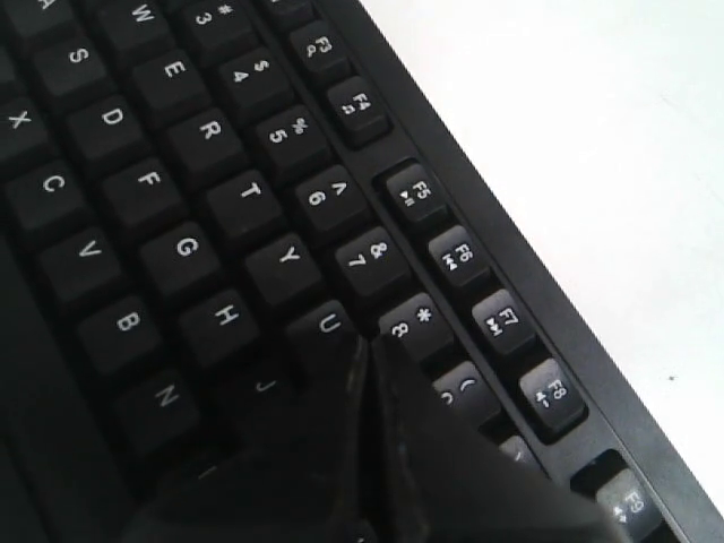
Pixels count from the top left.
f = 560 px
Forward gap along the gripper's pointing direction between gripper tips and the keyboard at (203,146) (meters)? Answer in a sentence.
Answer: The approach depth from the fingertips to the keyboard at (203,146) is about 0.036 meters.
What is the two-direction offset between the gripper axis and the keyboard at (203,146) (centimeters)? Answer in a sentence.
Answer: To line the gripper up with the keyboard at (203,146) in its own frame, it should move 4.0 centimeters to the left and 4.9 centimeters up.
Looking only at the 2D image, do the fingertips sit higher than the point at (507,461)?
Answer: Yes.
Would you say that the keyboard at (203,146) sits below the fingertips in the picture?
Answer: No.
